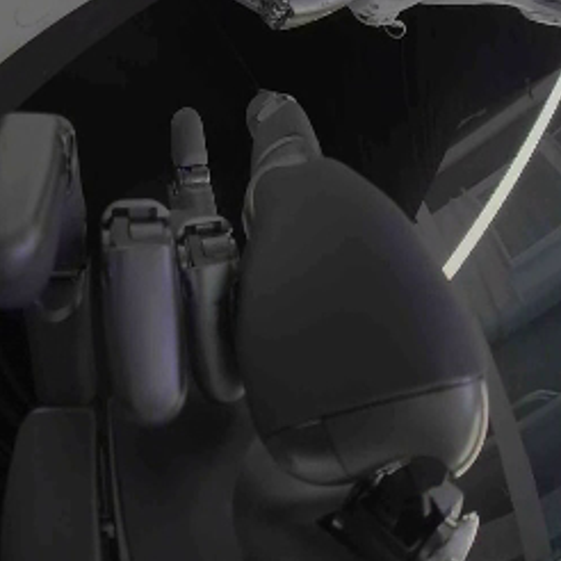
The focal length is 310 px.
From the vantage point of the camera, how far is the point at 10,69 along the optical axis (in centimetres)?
19.4

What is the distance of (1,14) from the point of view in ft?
0.401

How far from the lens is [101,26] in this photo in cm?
31.5

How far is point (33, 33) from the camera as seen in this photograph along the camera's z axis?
17.9 centimetres

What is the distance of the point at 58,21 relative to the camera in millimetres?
210

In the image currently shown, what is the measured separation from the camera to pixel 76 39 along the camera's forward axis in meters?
0.281
